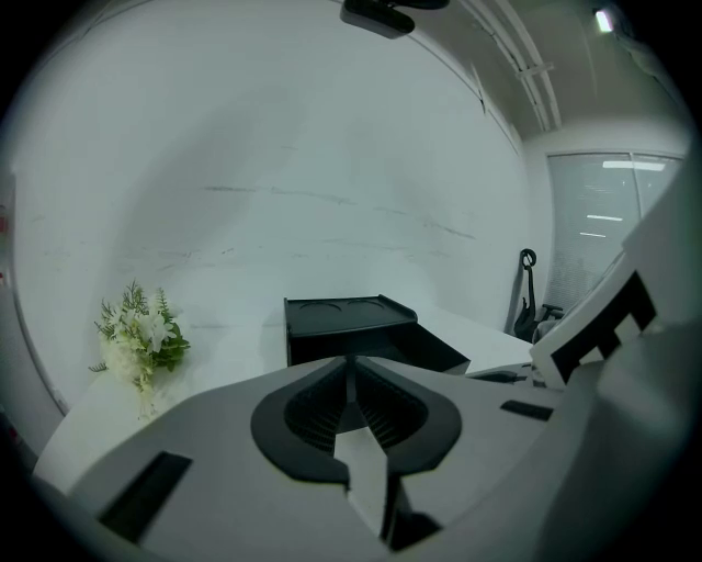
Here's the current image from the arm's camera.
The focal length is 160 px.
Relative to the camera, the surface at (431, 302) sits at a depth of 58.9 cm.
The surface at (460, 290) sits 67.1 cm from the camera.
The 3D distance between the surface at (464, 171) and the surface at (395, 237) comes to 51.2 cm.
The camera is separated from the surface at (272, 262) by 33.8 cm.
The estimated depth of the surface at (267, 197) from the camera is 30.4 cm.
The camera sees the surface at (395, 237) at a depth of 46.1 cm.
